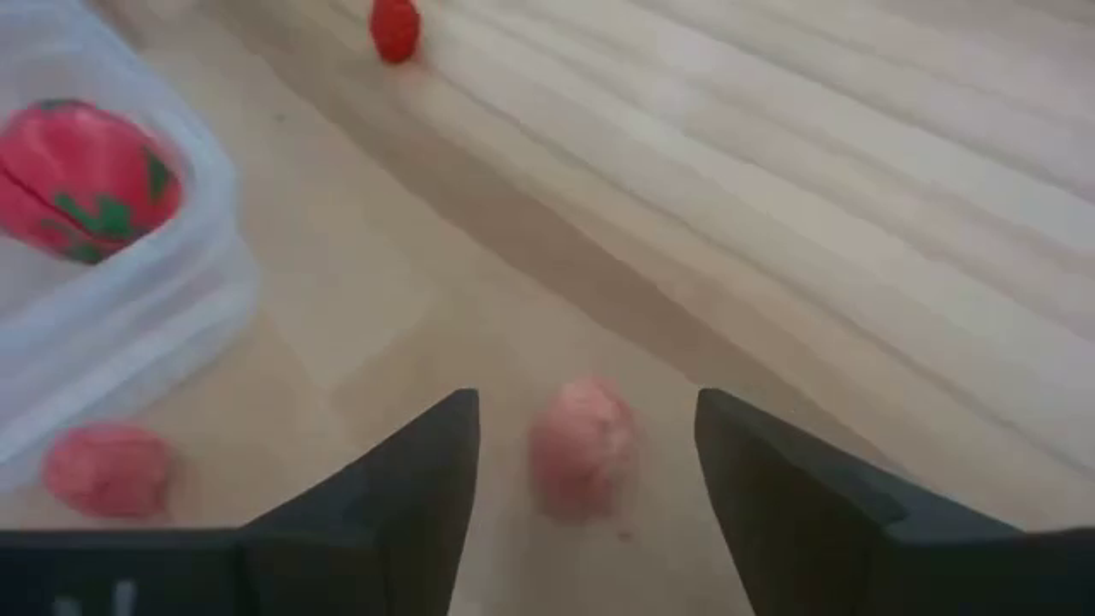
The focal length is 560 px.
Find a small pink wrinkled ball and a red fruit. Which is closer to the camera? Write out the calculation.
Small pink wrinkled ball: pixel (108, 459), depth ≈ 13.3 cm
Red fruit: pixel (89, 182), depth ≈ 16.4 cm
Comparison: 13.3 < 16.4
Answer: small pink wrinkled ball
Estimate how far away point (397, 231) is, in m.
0.192
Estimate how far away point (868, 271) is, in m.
0.163
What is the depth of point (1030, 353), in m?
0.143
